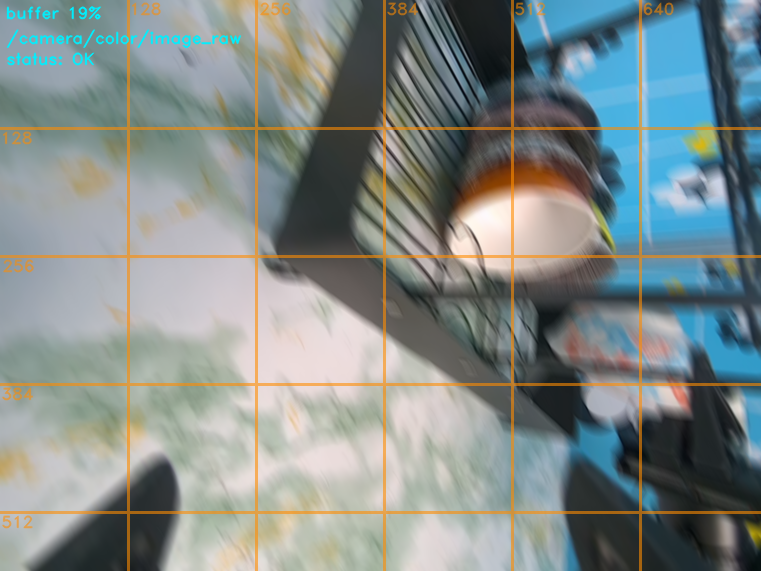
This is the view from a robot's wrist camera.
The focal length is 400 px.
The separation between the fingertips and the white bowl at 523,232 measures 32.5 centimeters.
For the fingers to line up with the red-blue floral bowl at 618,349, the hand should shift 20.1 centimeters right.
